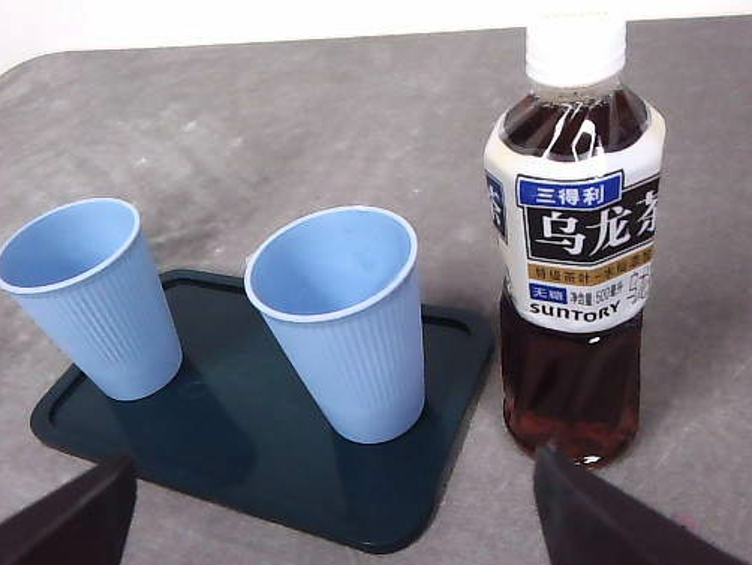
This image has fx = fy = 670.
**Question:** Where's the cup at pixel (93, 300) relative to the claw, left or right?
**Answer:** left

**Question:** Is moving up or moving down in the wrist cam view what aims the gripper at the bottle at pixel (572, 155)?
**Answer:** up

**Question:** In this image, is the tray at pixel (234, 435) less than 0.1 meters from the tips of the fingers?
**Answer:** no

**Question:** I'd like the distance from the camera to the cup at pixel (93, 300).
**Answer:** around 0.362 meters

